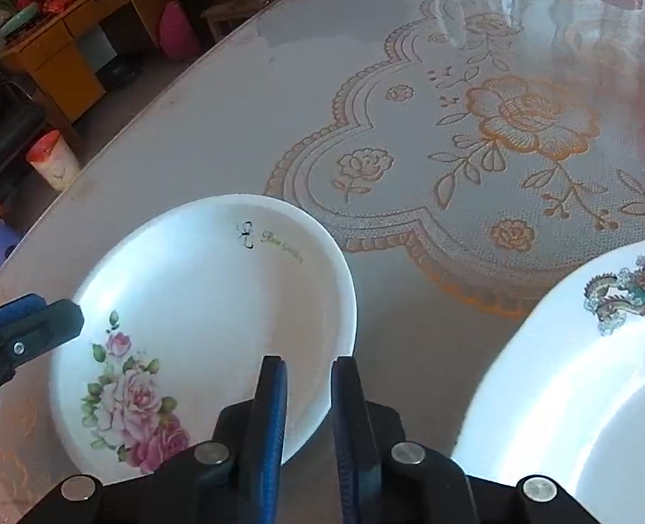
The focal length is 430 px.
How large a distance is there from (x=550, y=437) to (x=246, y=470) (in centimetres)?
10.4

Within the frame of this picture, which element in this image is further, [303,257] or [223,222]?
[223,222]

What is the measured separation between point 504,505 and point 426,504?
0.058ft

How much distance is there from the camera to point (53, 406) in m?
0.17

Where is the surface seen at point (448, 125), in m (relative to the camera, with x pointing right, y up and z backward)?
(0.079, 0.085, -0.252)

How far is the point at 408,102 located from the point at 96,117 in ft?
8.45

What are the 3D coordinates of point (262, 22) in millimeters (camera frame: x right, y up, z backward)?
(-68, 276, -443)

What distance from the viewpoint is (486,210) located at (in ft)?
0.67

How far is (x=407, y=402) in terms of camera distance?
0.16m

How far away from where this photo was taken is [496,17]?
0.33 m

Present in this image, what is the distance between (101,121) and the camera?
2.22m

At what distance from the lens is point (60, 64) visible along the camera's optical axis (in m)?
1.94

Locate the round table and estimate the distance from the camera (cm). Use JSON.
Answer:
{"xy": [317, 72], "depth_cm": 33.1}

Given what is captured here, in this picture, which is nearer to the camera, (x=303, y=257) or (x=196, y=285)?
(x=303, y=257)

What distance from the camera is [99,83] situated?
2.23 m

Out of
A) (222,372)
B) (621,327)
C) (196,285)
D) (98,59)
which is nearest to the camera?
(621,327)

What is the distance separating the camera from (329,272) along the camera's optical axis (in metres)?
0.17

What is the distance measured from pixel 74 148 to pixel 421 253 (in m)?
2.46
